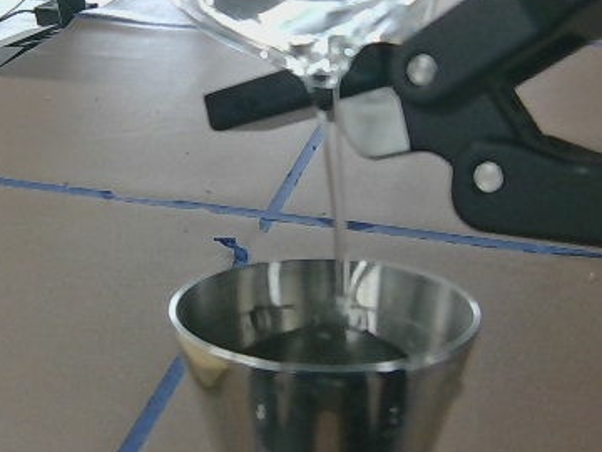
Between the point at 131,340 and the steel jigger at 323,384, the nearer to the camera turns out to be the steel jigger at 323,384.
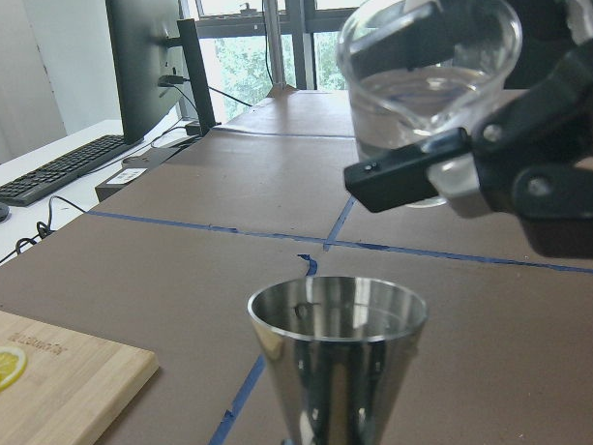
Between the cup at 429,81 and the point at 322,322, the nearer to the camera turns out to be the cup at 429,81.
